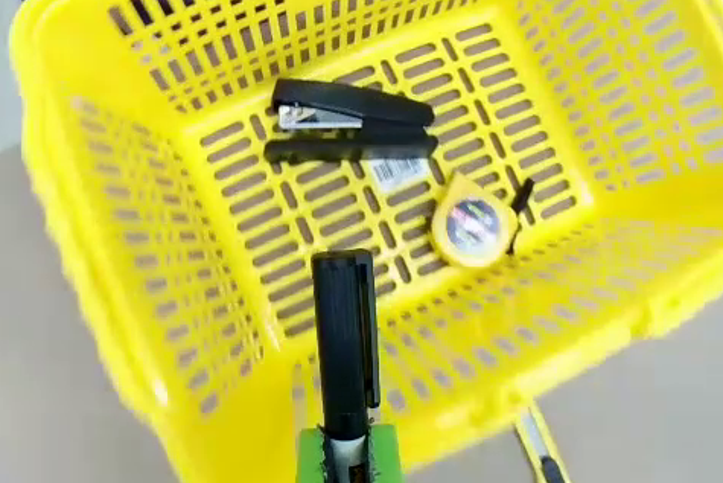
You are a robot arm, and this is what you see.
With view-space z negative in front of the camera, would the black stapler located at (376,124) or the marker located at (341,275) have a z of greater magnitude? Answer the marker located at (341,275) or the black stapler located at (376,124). The black stapler
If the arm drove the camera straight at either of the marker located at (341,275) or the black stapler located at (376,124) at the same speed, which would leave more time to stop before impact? The black stapler
